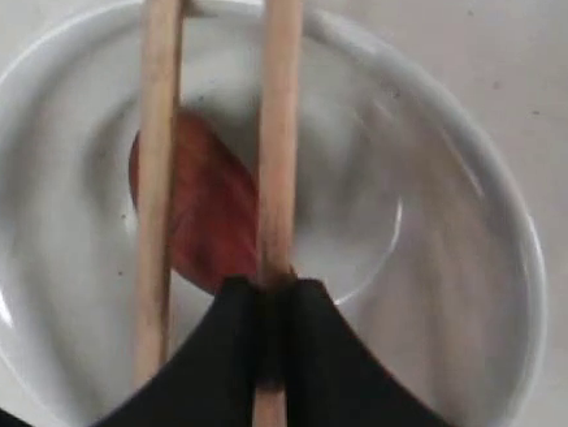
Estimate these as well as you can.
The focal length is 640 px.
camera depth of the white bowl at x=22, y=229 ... 165 millimetres.
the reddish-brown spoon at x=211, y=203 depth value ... 157 millimetres.
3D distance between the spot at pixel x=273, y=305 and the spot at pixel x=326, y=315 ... 12 millimetres.
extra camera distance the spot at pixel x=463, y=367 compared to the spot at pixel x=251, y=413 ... 80 millimetres.
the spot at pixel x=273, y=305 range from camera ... 114 millimetres.
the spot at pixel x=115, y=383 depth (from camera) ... 180 millimetres.
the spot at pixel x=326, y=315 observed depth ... 105 millimetres.
